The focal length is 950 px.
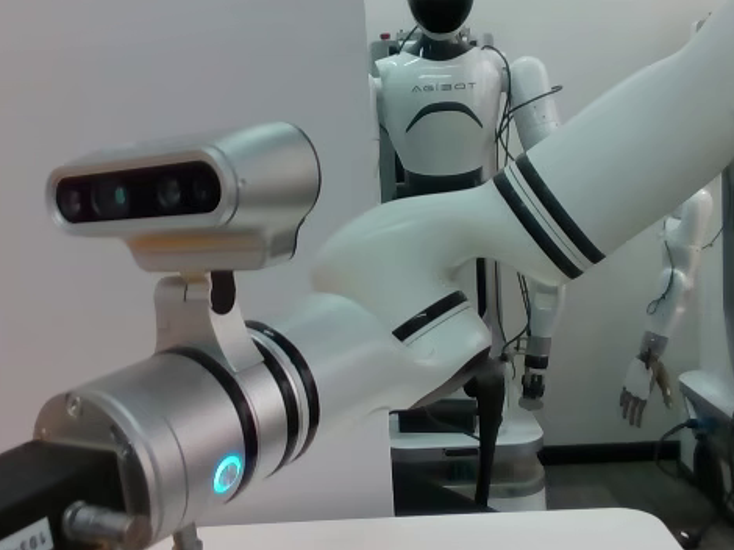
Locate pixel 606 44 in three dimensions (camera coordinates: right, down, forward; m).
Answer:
(0.659, -0.636, 2.633)

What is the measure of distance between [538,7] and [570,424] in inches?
47.50

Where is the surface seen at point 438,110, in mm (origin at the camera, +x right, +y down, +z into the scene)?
(168, -390, 2241)

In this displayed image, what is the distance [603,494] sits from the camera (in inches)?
106.12

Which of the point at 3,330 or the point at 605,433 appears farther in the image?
the point at 605,433

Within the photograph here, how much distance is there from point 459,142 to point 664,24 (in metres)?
0.787

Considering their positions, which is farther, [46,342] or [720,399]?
[720,399]

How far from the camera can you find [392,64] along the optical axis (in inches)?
89.24

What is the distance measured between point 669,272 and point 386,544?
186.0cm

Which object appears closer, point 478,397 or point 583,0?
point 478,397

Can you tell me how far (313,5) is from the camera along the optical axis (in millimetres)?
705

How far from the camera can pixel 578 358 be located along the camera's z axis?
2.813m

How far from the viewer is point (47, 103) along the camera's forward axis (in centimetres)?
70.6

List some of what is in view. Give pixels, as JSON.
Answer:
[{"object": "lit blue ring", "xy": [228, 472]}]

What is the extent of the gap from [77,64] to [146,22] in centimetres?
6.0

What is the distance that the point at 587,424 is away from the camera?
2.849m

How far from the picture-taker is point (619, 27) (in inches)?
103.29

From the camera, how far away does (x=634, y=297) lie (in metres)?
2.782
